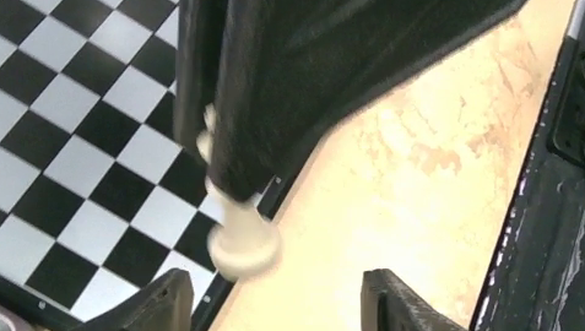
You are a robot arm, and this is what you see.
1. From this vantage point, how far off is the spot at [239, 110], in m? Tell me briefly.
It's 0.10 metres away.
2. Is the spot at [351, 54] further away from the camera than the spot at [509, 223]? (Y/N)
N.
3. Give me the direct distance from the spot at [1, 247] to the spot at [252, 248]. I need it in m. Tell me briefly.
That's roughly 0.25 metres.
4. What is the distance between the camera and the spot at [1, 247], in m? Tell me briefly.
It's about 0.32 metres away.
5. What depth does the camera see the spot at [252, 248] at, in m? Tell me briefly.
That's 0.13 metres.
6. which of the spot at [480, 309] and the spot at [225, 36] does the camera see from farther away
Tell me briefly.
Farther: the spot at [480, 309]
7. What is the direct line distance between the spot at [480, 309] and the spot at [225, 36], in m? Tell me briefly.
My estimate is 0.36 metres.
